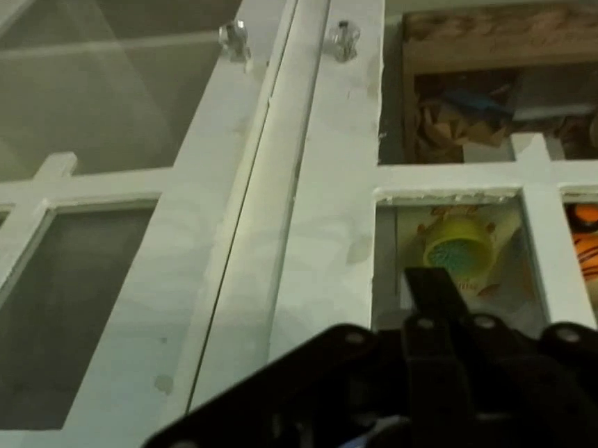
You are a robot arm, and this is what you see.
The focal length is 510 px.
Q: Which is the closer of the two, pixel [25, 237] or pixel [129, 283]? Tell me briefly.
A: Between pixel [25, 237] and pixel [129, 283], the lens is nearest to pixel [129, 283].
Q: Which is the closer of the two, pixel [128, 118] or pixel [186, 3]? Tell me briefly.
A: Between pixel [128, 118] and pixel [186, 3], the lens is nearest to pixel [128, 118].
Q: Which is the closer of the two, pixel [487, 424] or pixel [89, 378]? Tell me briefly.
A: Between pixel [487, 424] and pixel [89, 378], the lens is nearest to pixel [487, 424].
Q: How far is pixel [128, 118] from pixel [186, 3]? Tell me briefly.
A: The real-world distance between pixel [128, 118] and pixel [186, 3] is approximately 0.272 m.
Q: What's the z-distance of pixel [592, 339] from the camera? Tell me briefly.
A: From where the picture was taken, pixel [592, 339] is about 0.112 m away.
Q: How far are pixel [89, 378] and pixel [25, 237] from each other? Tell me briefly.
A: The actual distance between pixel [89, 378] and pixel [25, 237] is close to 0.167 m.
